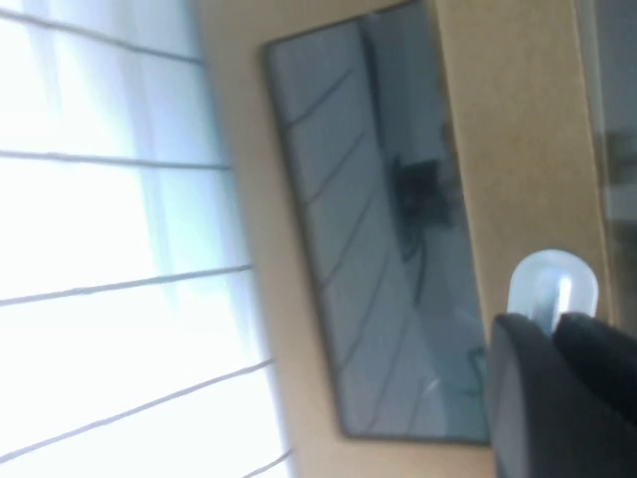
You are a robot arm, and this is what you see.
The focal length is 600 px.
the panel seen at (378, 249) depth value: 26 cm
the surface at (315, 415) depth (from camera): 29 cm
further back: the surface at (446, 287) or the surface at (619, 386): the surface at (446, 287)
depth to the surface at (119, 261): 24 cm
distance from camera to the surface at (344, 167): 26 cm
